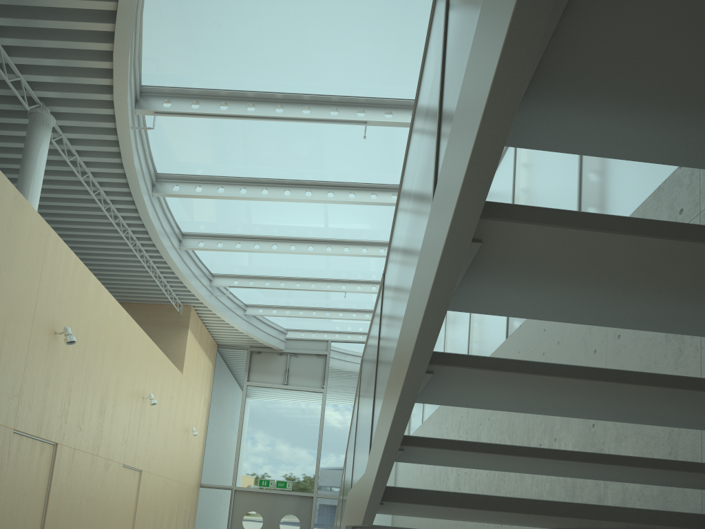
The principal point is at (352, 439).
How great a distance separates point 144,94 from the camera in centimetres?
632

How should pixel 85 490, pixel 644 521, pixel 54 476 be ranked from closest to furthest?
1. pixel 644 521
2. pixel 54 476
3. pixel 85 490

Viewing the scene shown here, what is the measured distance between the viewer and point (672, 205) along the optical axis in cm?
318

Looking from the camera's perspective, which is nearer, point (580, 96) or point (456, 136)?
point (580, 96)

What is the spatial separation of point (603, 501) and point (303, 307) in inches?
408

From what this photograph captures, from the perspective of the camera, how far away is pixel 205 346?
1331 centimetres

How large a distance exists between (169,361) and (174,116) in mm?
4848

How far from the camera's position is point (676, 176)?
10.4 feet

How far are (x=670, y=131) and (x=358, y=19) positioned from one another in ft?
17.7

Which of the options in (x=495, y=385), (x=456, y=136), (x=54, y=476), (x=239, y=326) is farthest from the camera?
(x=239, y=326)

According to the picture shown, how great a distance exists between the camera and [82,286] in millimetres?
6706

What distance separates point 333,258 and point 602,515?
8.82 meters

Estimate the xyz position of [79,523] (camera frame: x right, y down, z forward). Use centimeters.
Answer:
(-337, 103, 722)

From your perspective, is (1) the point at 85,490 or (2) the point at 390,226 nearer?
(1) the point at 85,490

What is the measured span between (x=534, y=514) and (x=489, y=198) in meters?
6.10

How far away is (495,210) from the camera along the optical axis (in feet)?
3.75

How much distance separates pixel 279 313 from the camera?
13.1 metres

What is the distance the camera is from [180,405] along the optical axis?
1153 centimetres

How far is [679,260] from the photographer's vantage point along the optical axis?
1.24 meters

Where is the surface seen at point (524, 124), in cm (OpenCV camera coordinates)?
(32, -59, 110)

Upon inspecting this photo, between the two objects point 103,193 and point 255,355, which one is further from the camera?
point 255,355

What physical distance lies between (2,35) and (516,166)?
5.01 m

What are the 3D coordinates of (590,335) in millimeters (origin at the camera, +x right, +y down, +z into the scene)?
(1652, -726, 4062)
